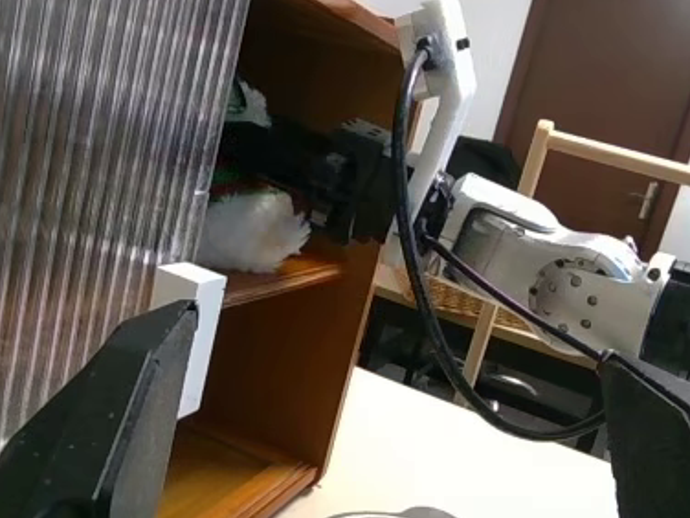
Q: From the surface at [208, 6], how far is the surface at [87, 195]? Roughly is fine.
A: 8 cm
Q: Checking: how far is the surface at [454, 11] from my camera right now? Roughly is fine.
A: 33 cm
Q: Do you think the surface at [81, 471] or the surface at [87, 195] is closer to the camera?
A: the surface at [81, 471]
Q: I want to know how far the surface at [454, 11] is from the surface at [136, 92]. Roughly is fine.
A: 16 cm
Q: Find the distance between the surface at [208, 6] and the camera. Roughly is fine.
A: 26 cm
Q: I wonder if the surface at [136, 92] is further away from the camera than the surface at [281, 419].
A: no
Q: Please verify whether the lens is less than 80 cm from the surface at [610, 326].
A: yes
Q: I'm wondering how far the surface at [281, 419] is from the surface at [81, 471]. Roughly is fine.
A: 48 cm
